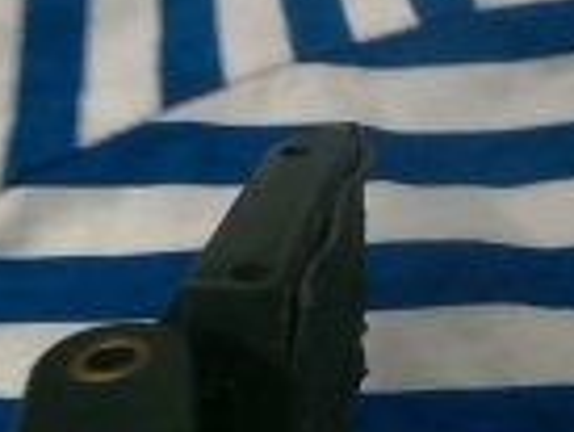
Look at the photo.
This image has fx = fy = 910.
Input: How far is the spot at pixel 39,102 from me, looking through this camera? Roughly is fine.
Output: 0.15m
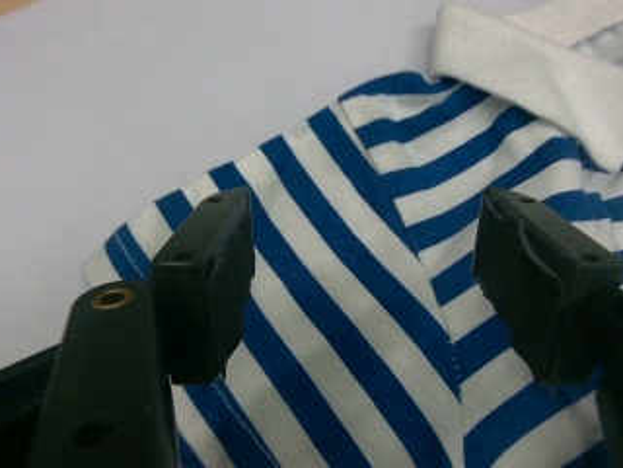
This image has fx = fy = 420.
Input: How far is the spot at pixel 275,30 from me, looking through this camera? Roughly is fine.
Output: 0.17m
